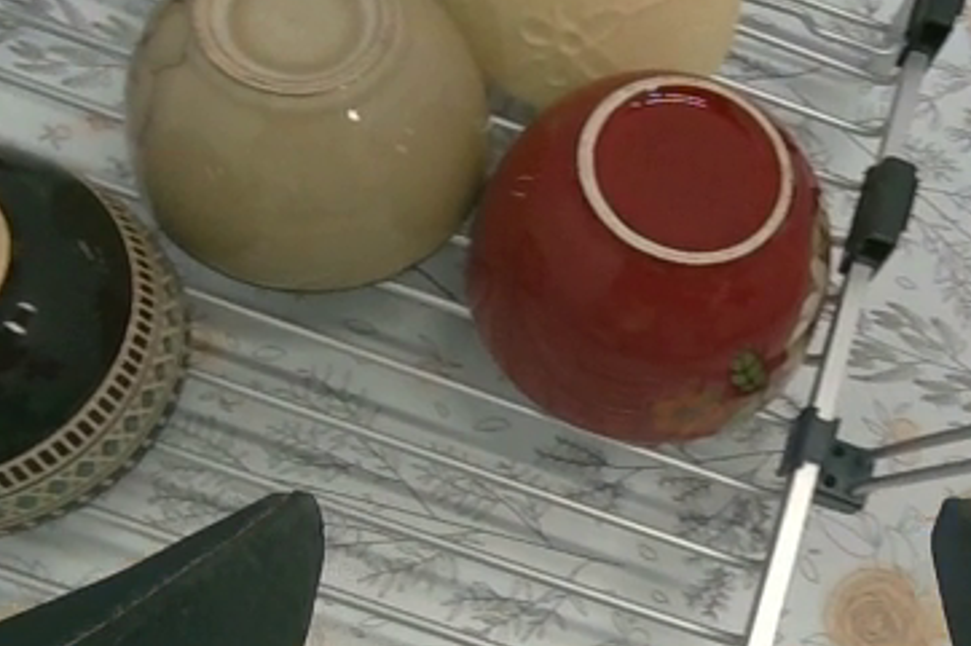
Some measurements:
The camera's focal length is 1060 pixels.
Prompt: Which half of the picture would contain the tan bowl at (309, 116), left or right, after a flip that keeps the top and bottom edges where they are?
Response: right

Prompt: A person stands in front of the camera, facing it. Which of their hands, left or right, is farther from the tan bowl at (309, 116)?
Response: left

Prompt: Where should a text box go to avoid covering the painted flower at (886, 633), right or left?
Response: left

